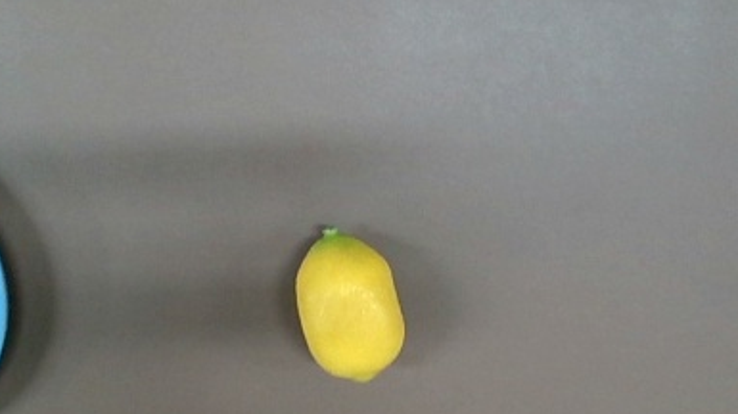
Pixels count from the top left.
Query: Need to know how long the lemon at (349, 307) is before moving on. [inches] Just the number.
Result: 3.7
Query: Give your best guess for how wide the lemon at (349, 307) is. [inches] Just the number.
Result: 2.4
